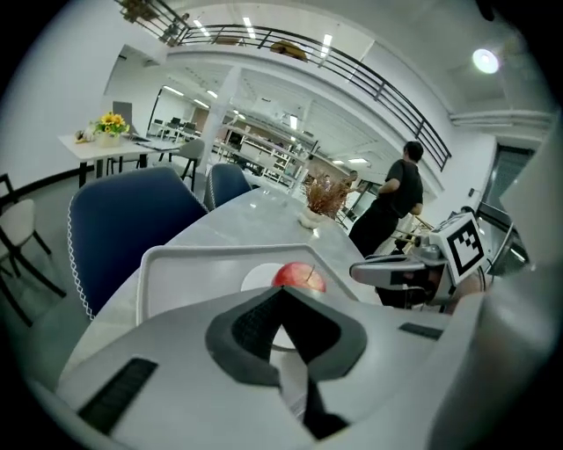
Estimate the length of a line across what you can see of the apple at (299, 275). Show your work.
Physical size ~ 6.8 cm
Edge pixels: (276, 272), (323, 278)
Size in pixels = sqrt((323 - 276)**2 + (278 - 272)**2) = 47 px
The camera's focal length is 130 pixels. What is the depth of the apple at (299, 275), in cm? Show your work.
Depth = focal length * physical size / size in pixels = 130 * 6.8 / 47 = 18.8 cm
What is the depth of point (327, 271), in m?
0.34
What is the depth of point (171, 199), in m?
0.30
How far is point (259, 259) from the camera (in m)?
0.28
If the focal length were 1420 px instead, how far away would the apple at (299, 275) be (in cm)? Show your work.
Depth = focal length * physical size / size in pixels = 1420 * 6.8 / 47 = 205.4 cm
